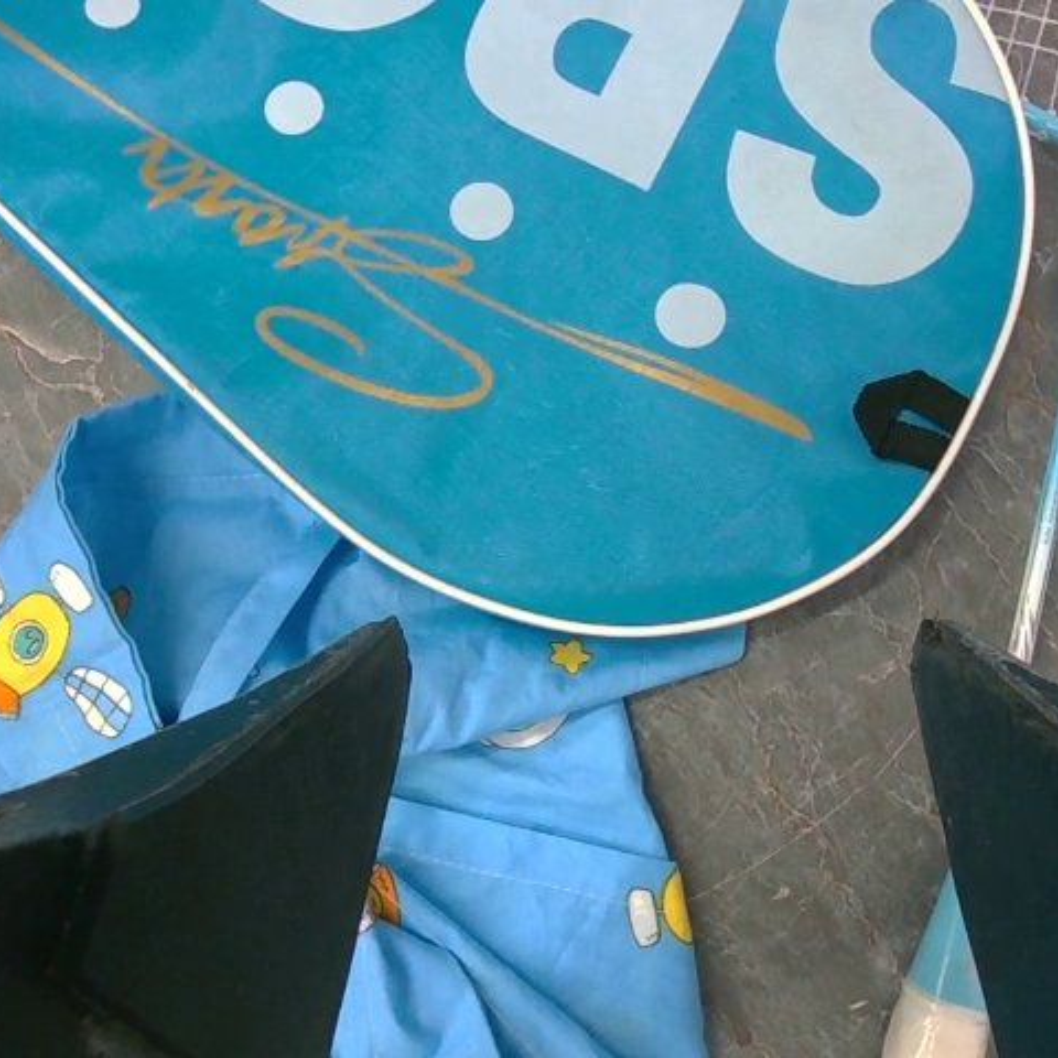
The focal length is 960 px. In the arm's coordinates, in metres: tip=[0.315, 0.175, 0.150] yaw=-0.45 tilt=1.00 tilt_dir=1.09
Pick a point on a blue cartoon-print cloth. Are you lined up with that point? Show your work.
Blue cartoon-print cloth: at (164, 583)
Spot straight below the gripper: (645, 640)
Offset right in the image ≈ -0.141 m
Offset up in the image ≈ 0.018 m
Image right, in the arm's axes = (cos(yaw), sin(yaw)) = (cos(-0.45), sin(-0.45)) = (0.900, -0.435)
Image up, in the arm's axes = (-sin(yaw), cos(yaw)) = (0.435, 0.900)
Move = offset right × image right + offset up × image up = -0.141 × (0.900, -0.435) + 0.018 × (0.435, 0.900) = (-0.119, 0.078) m
New position = tip + move = (0.315, 0.175) + (-0.119, 0.078) = (0.196, 0.253) m
Length of the move = √((-0.119)² + 0.078²) = 0.142 m
Lined up (within 0.02 m)? 0.142 ≥ 0.02, so no
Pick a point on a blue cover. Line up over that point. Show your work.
Blue cover: at (527, 247)
Spot straight below the gripper: (645, 640)
Offset right in the image ≈ -0.035 m
Offset up in the image ≈ 0.116 m
Image right, in the arm's axes = (cos(yaw), sin(yaw)) = (cos(-0.45), sin(-0.45)) = (0.900, -0.435)
Image up, in the arm's axes = (-sin(yaw), cos(yaw)) = (0.435, 0.900)
Move = offset right × image right + offset up × image up = -0.035 × (0.900, -0.435) + 0.116 × (0.435, 0.900) = (0.019, 0.120) m
New position = tip + move = (0.315, 0.175) + (0.019, 0.120) = (0.334, 0.295) m
Length of the move = √(0.019² + 0.120²) = 0.121 m
Already lined up (within 0.02 m)? 0.121 ≥ 0.02, so no
